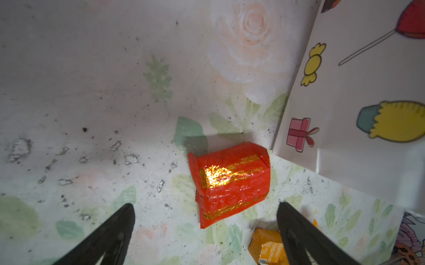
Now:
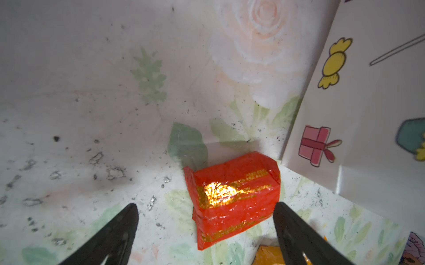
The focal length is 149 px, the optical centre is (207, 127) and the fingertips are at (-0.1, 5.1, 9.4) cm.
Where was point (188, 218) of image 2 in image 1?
[191, 200]
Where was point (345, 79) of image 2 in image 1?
[321, 77]
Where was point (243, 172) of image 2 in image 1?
[237, 157]
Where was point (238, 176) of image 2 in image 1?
[234, 161]
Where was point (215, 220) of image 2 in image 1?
[214, 198]
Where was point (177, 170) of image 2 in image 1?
[182, 158]
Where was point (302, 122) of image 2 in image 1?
[289, 115]
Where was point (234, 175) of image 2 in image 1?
[230, 159]
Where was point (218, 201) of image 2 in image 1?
[217, 181]
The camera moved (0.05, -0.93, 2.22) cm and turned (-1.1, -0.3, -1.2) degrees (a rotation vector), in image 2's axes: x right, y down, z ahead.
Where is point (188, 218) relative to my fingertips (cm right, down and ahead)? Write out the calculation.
Match in image 1: (191, 200)
Lens distortion: small
With the camera's turn undone = (191, 200) rotated by (1.1, 0.3, 1.2) degrees = (190, 196)
Disparity in y = 196 - 218 = -22 px
Pixels from centre = 196 - 127 = 69 px
Depth = (focal length × move down - pixels from centre × move ahead) / disparity = (149 × (-0.93) - 69 × 2.22) / (-22) = (-138.57 - 153.18) / (-22) = -291.75 / (-22) = 13.3 cm
Right of the camera ≈ -1.7 cm
Down from the camera ≈ 7.6 cm
From the fingertips = (right, down, depth) - fingertips = (-1.7, 7.6, 13.3) - (-0.1, 5.1, 9.4) = (-1.6, 2.5, 3.9) cm
If I closed now, would that point be between the fingertips? no
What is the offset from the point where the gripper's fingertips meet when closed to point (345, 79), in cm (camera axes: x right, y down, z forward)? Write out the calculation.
Match in image 1: (321, 77)
Lens distortion: small
With the camera's turn undone = (321, 77) rotated by (1.1, 0.3, 1.2) degrees = (324, 76)
Disparity in x = 324 - 345 = -21 px
Pixels from centre = 324 - 207 = 117 px
Depth = (focal length × move right - pixels from centre × move ahead) / disparity = (149 × 0.05 - 117 × 2.22) / (-21) = (7.45 - 259.74) / (-21) = -252.29 / (-21) = 12.0 cm
Right of the camera ≈ 11.1 cm
Down from the camera ≈ -3.6 cm
From the fingertips = (right, down, depth) - fingertips = (11.1, -3.6, 12.0) - (-0.1, 5.1, 9.4) = (11.2, -8.7, 2.6) cm
If I closed now, would that point be between the fingertips? no
